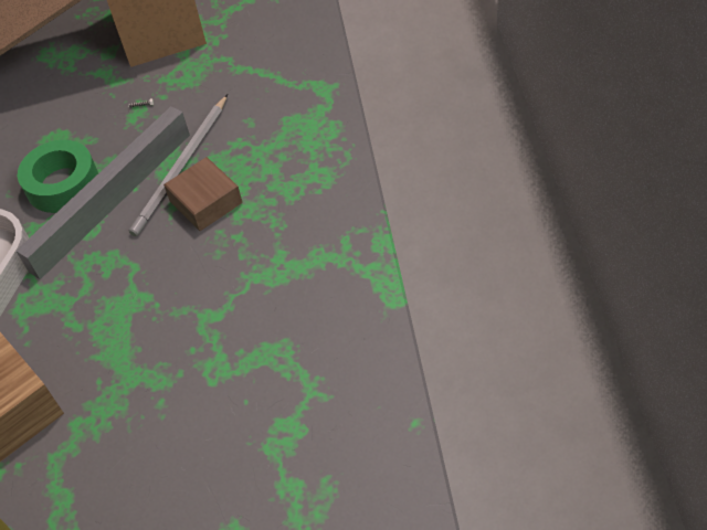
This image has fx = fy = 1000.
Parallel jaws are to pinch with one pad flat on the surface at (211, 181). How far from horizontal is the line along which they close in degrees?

around 90 deg

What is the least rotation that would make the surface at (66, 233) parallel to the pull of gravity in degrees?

around 0 deg

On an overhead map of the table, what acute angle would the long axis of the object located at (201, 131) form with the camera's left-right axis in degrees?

around 67 deg

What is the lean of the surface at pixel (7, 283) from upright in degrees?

around 0 deg

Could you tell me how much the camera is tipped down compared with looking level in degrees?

around 53 deg

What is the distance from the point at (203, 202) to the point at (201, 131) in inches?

around 3 inches

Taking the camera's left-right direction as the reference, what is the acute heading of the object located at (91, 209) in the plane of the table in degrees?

around 54 deg

